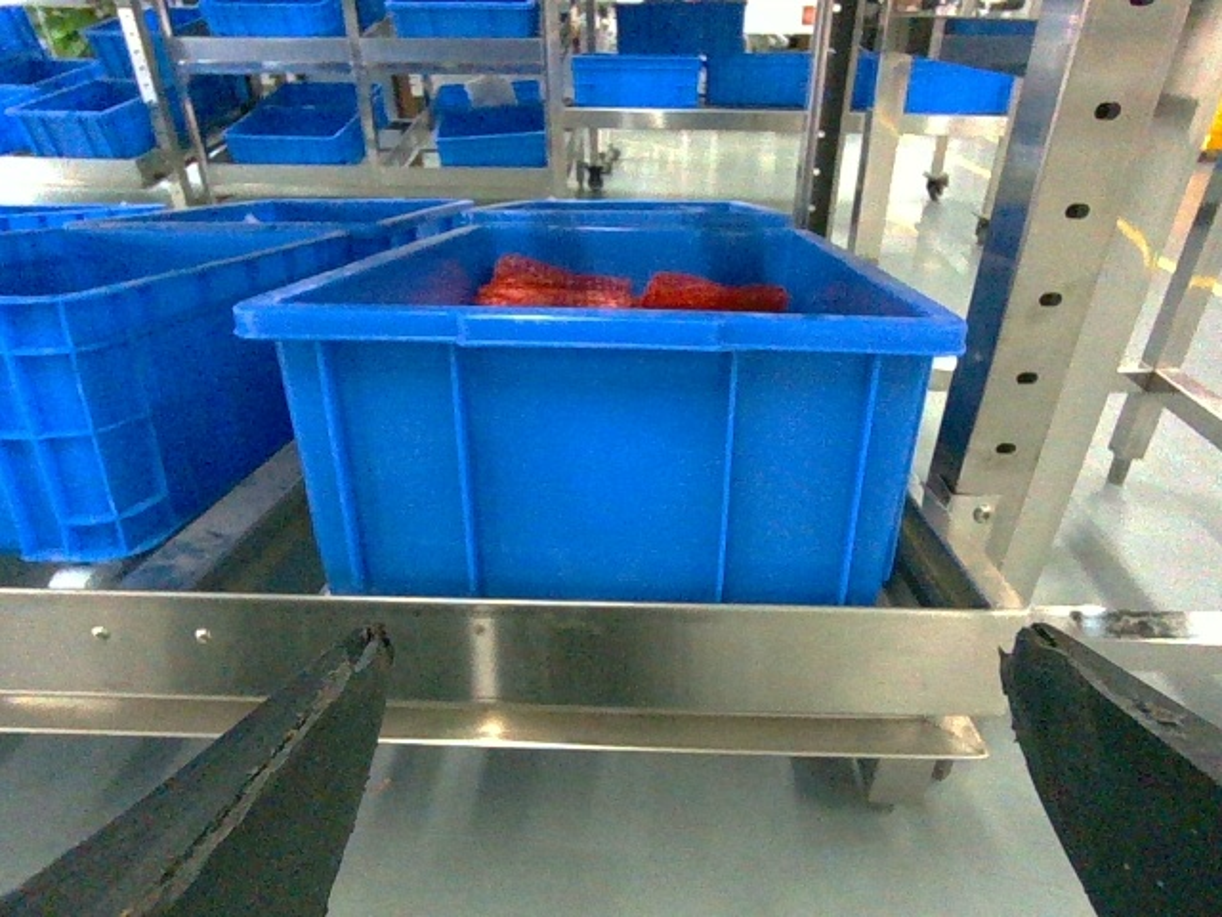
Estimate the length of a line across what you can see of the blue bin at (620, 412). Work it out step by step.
True span ≈ 31.5 cm
Endpoints: (291, 407), (919, 418)
Span in pixels = sqrt((919 - 291)^2 + (418 - 407)^2) = 628 px
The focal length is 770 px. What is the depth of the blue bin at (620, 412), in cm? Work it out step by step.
Distance = focal length * true span / span in pixels = 770 * 31.5 / 628 = 38.6 cm
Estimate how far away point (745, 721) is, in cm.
44.1
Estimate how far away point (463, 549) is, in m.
0.417
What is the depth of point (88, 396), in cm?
43.0
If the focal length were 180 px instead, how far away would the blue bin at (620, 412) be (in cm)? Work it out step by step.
Distance = focal length * true span / span in pixels = 180 * 31.5 / 628 = 9.0 cm
